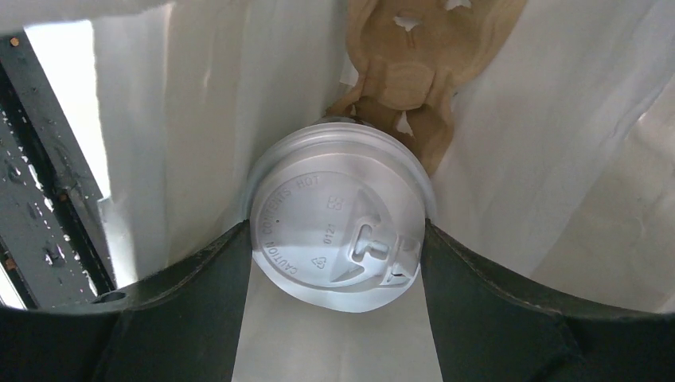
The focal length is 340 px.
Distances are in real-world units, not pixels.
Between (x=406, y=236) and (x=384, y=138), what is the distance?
4.1 cm

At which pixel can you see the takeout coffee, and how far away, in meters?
(318,200), 0.139 meters

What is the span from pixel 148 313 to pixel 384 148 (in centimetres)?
9.8

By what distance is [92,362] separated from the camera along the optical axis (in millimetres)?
55

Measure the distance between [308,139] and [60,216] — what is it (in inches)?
10.40

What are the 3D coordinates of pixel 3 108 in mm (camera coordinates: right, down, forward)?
(-258, -63, 261)

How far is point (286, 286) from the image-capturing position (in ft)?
0.50

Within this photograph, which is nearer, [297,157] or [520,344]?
[520,344]

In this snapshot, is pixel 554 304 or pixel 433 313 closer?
pixel 554 304

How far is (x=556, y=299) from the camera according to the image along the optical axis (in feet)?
0.24

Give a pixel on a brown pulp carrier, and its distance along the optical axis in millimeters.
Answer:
(406, 79), 177 millimeters

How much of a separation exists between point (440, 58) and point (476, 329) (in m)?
0.14

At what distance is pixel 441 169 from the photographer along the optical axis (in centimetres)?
21.5

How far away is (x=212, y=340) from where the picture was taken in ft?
0.32

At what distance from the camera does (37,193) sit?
27.2 centimetres

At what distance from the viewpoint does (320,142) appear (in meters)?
0.14

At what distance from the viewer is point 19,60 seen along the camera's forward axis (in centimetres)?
26.3

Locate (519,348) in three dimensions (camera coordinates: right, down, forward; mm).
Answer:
(35, 31, 67)

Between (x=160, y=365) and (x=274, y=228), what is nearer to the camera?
(x=160, y=365)
